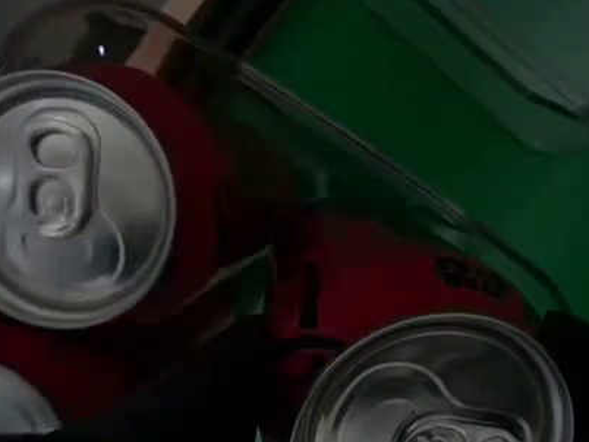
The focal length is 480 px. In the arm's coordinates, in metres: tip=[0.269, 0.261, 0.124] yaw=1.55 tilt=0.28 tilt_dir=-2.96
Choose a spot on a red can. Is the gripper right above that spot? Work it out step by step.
Red can: at (365, 280)
Where the gripper would land: (394, 337)
Offset right in the picture ≈ -0.006 m
Offset up in the picture ≈ 0.015 m
Picture right, in the arm's axes = (cos(yaw), sin(yaw)) = (cos(1.55), sin(1.55)) = (0.021, 1.000)
Picture up, in the arm's axes = (-sin(yaw), cos(yaw)) = (-1.000, 0.021)
Move = offset right · picture right + offset up · picture up = -0.006 · (0.021, 1.000) + 0.015 · (-1.000, 0.021) = (-0.015, -0.006) m
New position = tip + move = (0.269, 0.261) + (-0.015, -0.006) = (0.254, 0.255) m
Distance to move = √((-0.015)² + (-0.006)²) = 0.016 m
Lined up (within 0.02 m)? 0.016 < 0.02, so yes
